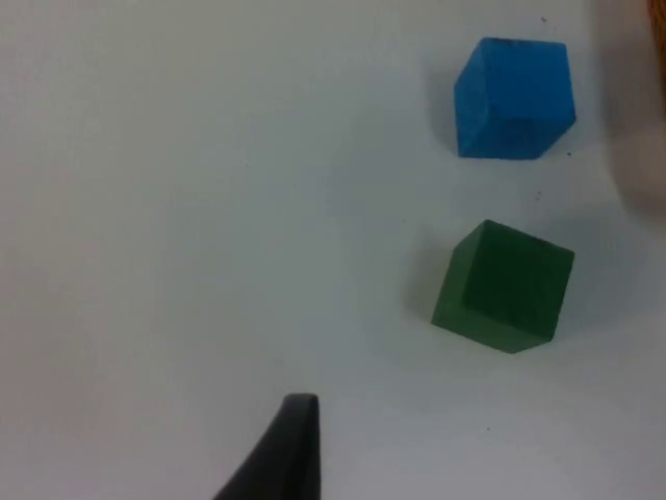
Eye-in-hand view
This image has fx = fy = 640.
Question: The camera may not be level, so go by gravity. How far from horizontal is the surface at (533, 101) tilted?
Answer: 1°

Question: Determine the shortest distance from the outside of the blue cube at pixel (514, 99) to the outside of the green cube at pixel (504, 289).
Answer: 5.8cm

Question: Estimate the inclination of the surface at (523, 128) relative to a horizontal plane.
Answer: 87°

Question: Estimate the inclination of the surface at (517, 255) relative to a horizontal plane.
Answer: 3°

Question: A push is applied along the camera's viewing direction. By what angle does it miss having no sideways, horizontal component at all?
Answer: 19°

